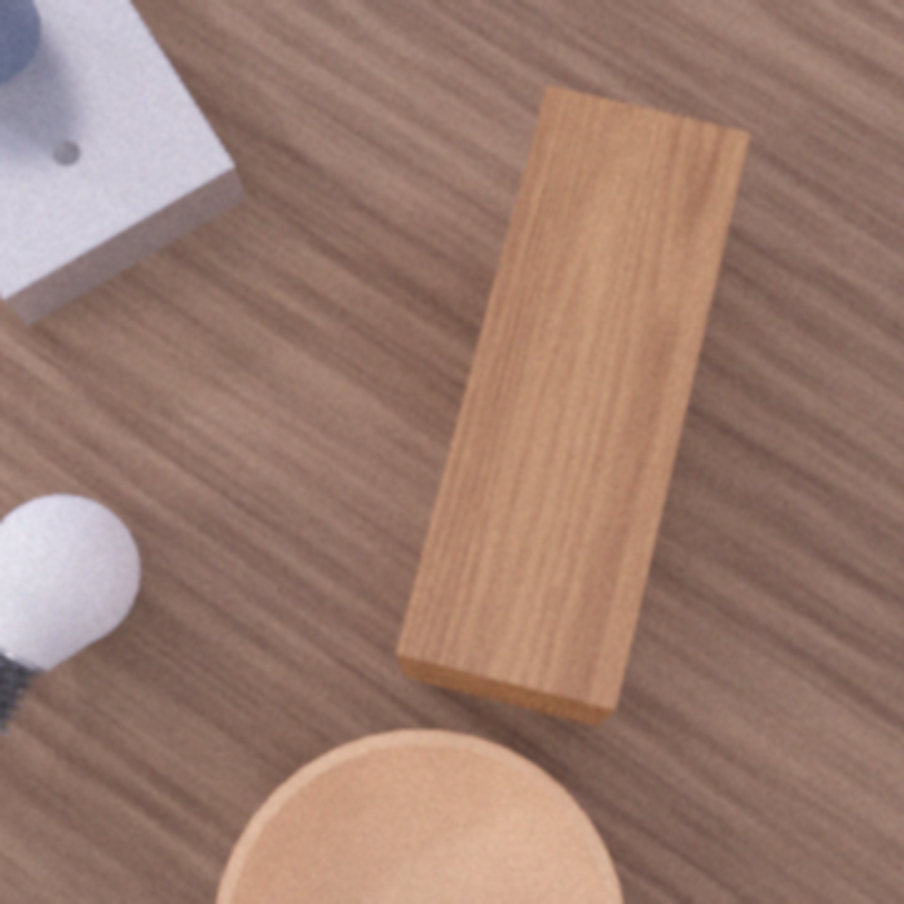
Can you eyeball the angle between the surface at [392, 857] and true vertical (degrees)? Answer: 90
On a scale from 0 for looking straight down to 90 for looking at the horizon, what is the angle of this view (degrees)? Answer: 13
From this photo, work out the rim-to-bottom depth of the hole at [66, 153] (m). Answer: 0.006
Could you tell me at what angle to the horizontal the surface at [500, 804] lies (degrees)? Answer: 37
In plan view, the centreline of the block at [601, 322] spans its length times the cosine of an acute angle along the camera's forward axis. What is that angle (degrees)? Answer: 18
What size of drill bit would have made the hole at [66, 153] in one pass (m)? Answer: 0.007
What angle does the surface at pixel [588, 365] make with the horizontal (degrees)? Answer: 0
